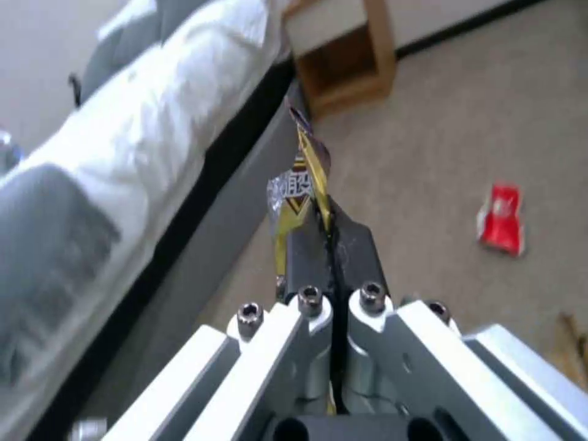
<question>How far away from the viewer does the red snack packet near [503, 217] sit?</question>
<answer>68.3cm</answer>
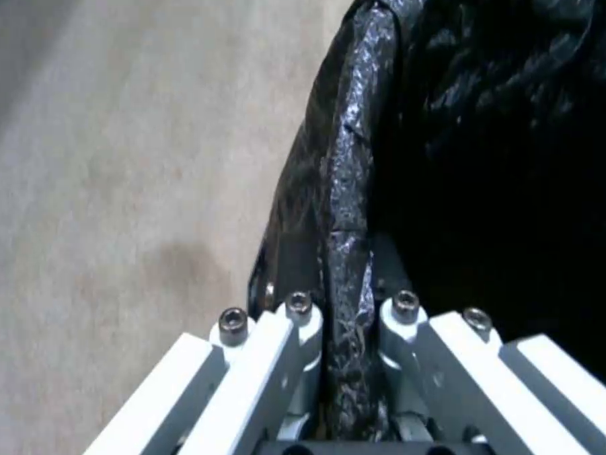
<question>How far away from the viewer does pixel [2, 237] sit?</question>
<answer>38.3cm</answer>
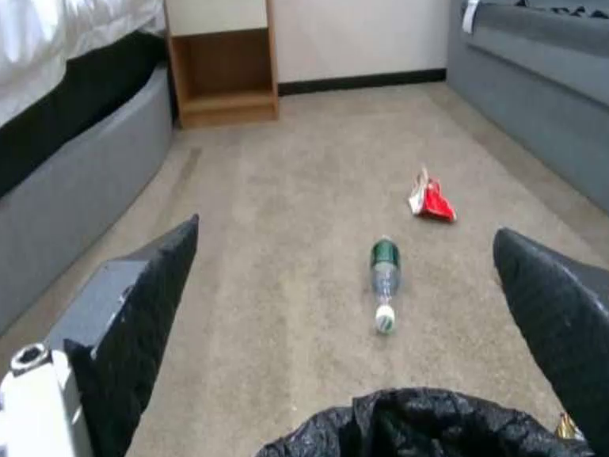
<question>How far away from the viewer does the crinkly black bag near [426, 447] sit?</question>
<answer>19.1cm</answer>
